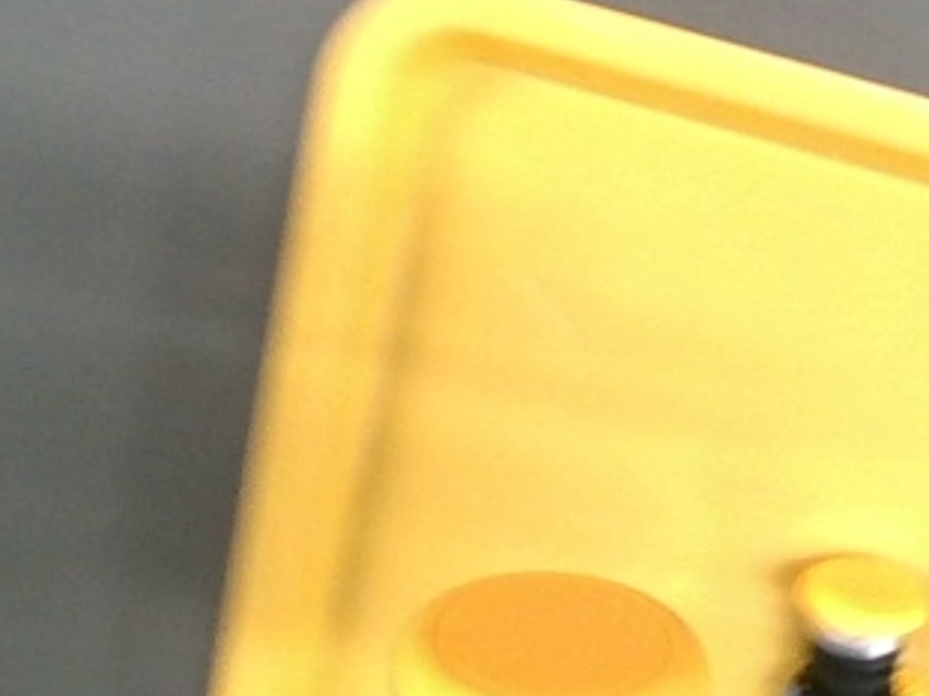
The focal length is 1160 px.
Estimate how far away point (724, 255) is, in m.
0.344
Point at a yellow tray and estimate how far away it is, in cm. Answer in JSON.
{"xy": [664, 312], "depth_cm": 35.0}
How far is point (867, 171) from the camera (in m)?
0.333
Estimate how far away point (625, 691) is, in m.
0.144
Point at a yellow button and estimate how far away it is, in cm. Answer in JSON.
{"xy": [524, 670], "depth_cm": 14.6}
